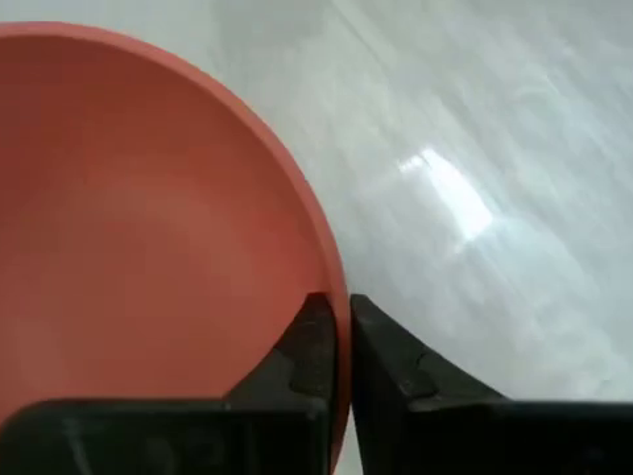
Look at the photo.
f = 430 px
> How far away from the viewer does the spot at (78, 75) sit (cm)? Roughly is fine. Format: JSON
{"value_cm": 10}
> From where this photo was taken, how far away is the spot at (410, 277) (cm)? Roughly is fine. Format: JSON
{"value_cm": 16}
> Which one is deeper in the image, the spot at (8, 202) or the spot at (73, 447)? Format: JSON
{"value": "spot at (8, 202)"}
